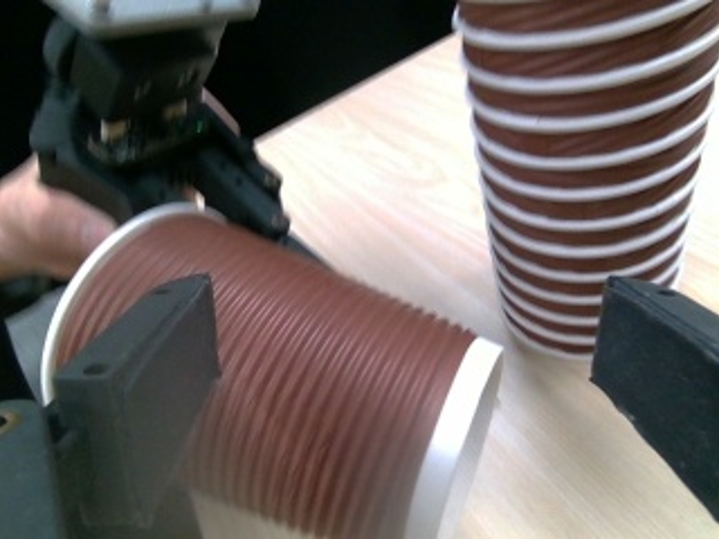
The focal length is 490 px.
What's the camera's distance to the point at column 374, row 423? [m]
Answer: 0.12 m
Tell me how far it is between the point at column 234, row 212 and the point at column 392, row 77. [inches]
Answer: 16 in
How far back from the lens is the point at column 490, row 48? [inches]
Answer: 6 in
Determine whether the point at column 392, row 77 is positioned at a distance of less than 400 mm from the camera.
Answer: no
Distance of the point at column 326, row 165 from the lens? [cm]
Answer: 45 cm
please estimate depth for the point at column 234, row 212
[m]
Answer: 0.20 m
